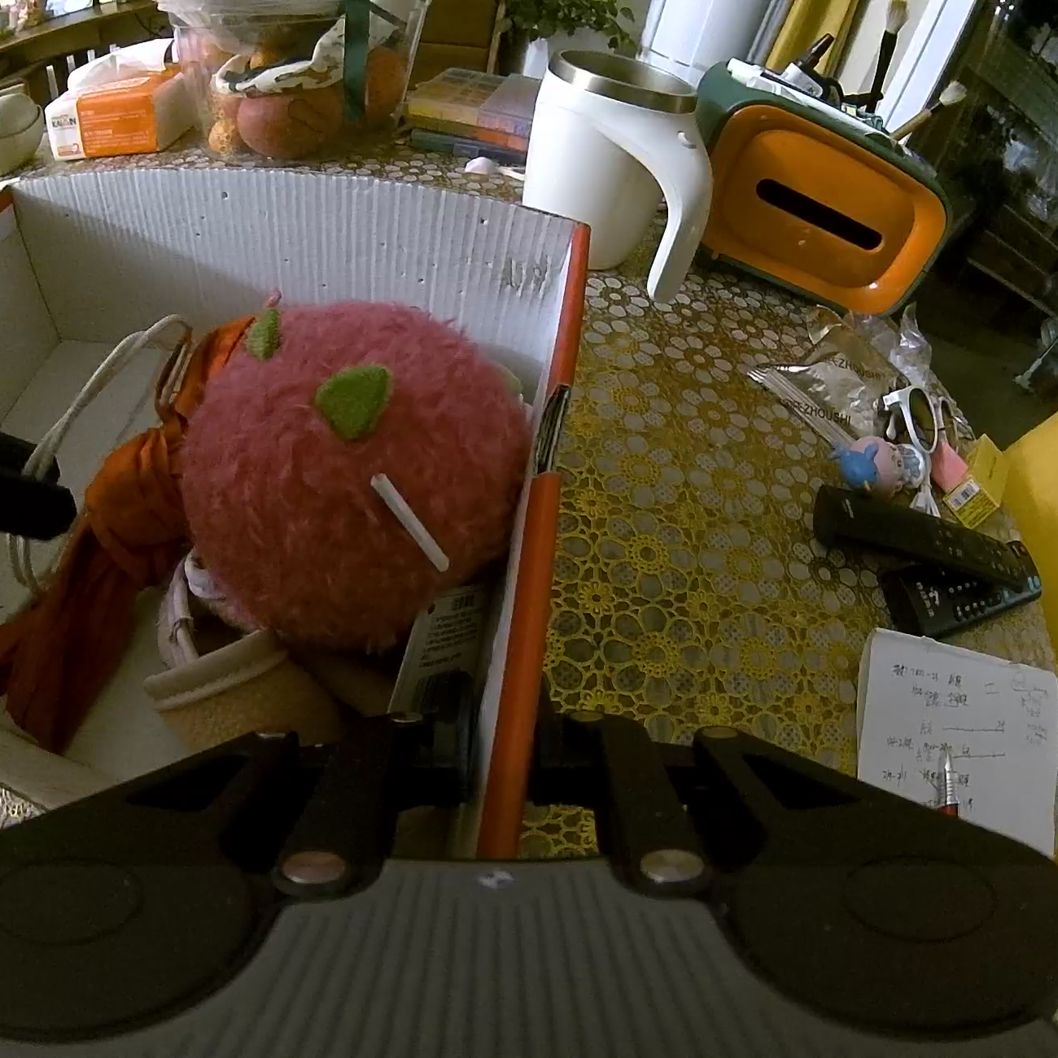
Comparing how far the knotted orange cloth and the pink plush are from the camera, the farther is the knotted orange cloth.
The physical width of the pink plush comes out to 8.8cm.
The estimated distance from the notepad located at <927, 696> to the knotted orange cloth located at <59, 652> is 37.5cm.
In camera coordinates, the notepad has a depth of 23.8cm.
